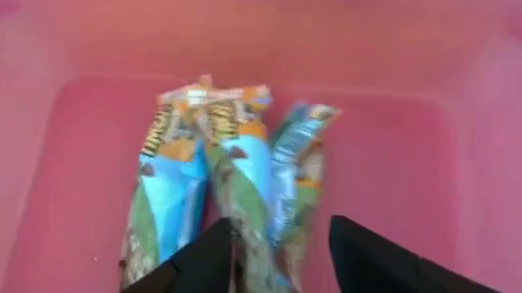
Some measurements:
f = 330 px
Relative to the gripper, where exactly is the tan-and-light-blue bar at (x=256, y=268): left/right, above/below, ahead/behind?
Left 7 mm, down 11 mm, back 7 mm.
